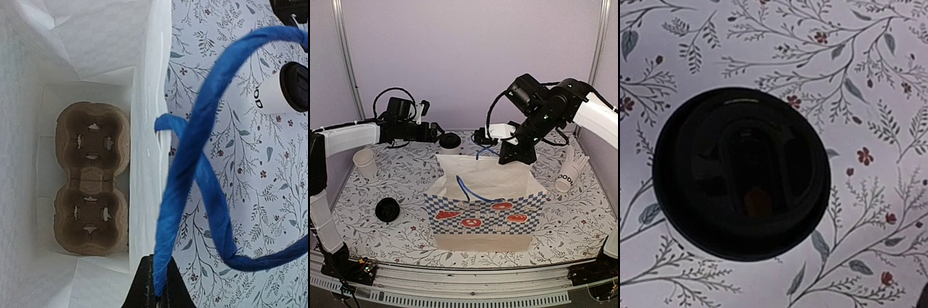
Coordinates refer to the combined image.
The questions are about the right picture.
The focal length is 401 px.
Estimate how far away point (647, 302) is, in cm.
23.9
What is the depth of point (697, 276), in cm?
25.9
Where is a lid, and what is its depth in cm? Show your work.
Pixel: (741, 173)
Endpoints: (676, 110), (805, 239)
Span in the image = √((805 - 676)² + (239 - 110)²) = 182 px
True span ≈ 8.6 cm
Depth = focal length × true span / span in the image = 401 × 8.6 / 182 = 18.9 cm
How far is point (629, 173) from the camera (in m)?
0.28
